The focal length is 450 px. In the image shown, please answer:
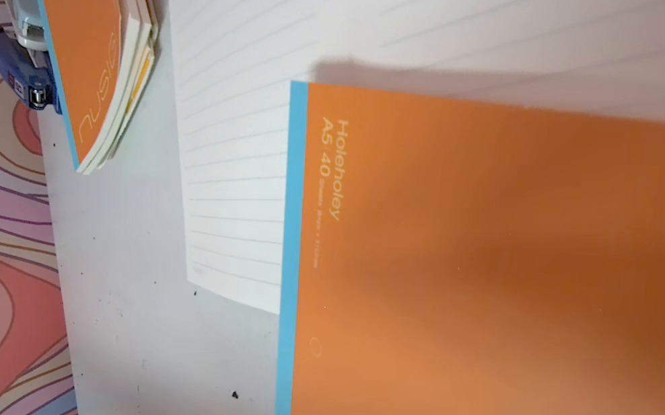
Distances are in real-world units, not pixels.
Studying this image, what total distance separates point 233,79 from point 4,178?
24.56 inches

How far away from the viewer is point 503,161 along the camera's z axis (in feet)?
0.337

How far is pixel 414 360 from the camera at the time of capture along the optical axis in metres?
0.127

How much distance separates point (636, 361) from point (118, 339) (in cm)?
42.8

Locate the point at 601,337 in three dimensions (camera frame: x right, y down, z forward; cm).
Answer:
(5.6, 2.5, 8.7)

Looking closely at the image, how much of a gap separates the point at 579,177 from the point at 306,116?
0.092m

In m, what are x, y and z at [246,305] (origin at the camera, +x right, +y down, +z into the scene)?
(-0.040, 0.044, 0.216)

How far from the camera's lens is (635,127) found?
83mm

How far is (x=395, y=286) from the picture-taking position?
5.16 inches

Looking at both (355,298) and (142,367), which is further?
(142,367)

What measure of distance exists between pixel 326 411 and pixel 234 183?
0.346 feet

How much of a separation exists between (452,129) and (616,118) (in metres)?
0.037

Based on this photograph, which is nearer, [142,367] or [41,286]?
[142,367]

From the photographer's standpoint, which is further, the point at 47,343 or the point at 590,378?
the point at 47,343

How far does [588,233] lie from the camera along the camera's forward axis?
0.292 feet

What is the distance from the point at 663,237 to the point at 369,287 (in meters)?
0.080

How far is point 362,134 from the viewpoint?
0.451ft

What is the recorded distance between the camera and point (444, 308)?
0.118 metres

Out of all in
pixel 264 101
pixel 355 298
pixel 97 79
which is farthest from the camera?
pixel 97 79

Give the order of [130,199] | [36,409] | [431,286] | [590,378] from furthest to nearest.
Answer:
[36,409]
[130,199]
[431,286]
[590,378]

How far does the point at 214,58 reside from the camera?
0.732ft

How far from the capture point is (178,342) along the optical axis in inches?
11.66

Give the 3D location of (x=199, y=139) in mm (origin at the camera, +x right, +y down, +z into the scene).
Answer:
(-67, -31, 244)
